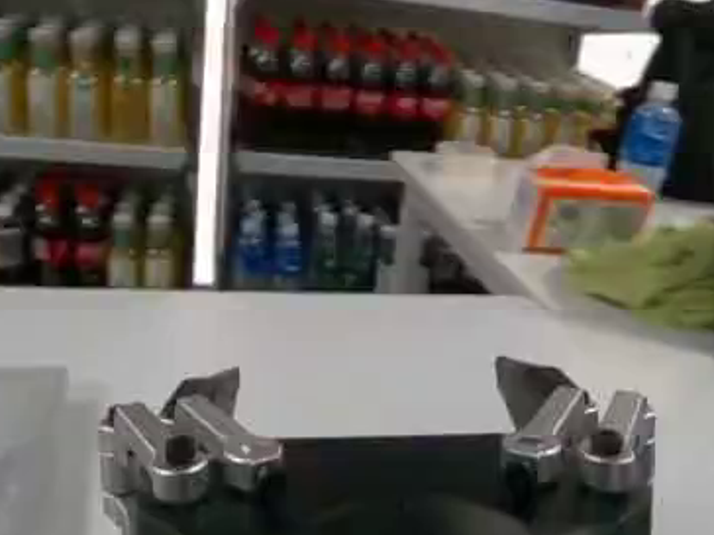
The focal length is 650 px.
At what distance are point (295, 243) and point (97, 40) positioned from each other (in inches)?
21.40

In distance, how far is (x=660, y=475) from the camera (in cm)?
42.5

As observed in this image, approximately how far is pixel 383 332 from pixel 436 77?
857 mm

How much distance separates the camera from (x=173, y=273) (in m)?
1.338

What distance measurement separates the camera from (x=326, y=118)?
129.1 centimetres

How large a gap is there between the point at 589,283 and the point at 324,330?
32.1cm

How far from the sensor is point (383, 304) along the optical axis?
604 millimetres

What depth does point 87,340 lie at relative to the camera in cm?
48.6

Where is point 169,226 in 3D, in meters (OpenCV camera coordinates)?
(-0.383, -0.084, 1.323)

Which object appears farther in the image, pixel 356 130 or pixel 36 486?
pixel 356 130

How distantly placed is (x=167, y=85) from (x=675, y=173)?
0.919m

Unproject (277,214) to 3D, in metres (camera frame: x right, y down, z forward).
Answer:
(-0.172, -0.115, 1.405)

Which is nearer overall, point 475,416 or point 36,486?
point 36,486

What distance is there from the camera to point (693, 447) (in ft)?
1.499

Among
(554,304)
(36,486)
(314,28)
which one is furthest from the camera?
(314,28)

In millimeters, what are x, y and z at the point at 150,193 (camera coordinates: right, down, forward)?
(-455, -164, 1420)

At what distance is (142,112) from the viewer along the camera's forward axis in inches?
48.08

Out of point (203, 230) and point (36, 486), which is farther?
point (203, 230)

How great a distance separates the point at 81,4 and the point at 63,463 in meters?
1.348

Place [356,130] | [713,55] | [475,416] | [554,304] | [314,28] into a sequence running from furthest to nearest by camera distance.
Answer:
[314,28], [356,130], [713,55], [554,304], [475,416]

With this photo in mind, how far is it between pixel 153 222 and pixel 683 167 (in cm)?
98.9

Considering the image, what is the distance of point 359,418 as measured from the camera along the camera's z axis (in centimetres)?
44.3

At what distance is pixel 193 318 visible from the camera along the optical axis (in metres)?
0.536
